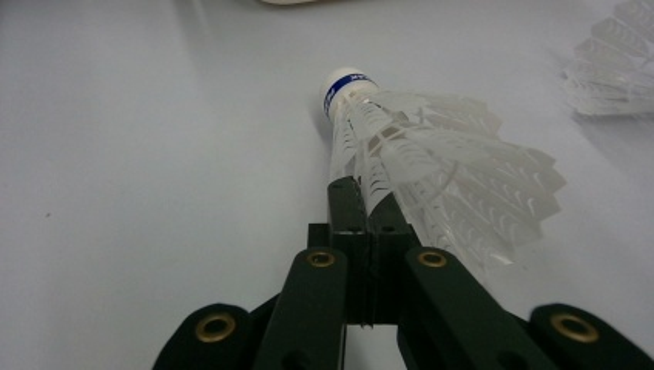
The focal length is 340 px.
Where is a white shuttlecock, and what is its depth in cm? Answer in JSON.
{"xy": [472, 184], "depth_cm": 10.8}
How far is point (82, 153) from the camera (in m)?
0.15
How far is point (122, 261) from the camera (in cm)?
12.2
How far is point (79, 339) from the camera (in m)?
0.11
